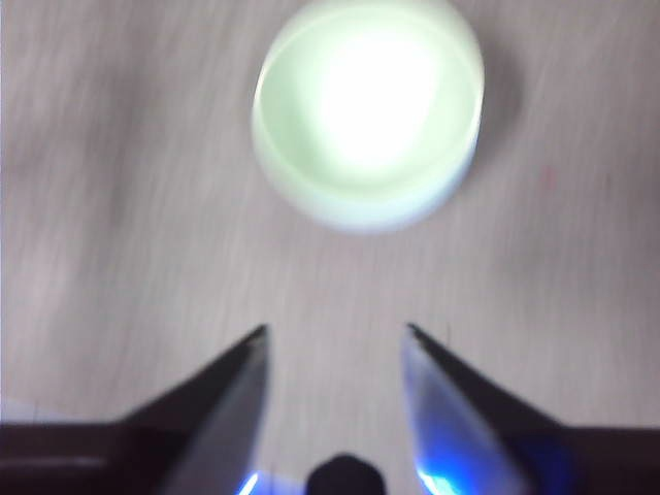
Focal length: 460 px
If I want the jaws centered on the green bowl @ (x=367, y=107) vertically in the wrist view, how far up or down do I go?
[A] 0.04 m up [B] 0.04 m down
[A] 0.04 m up
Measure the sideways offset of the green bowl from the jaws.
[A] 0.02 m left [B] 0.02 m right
[B] 0.02 m right
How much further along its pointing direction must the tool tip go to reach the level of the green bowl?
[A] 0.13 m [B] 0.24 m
[B] 0.24 m
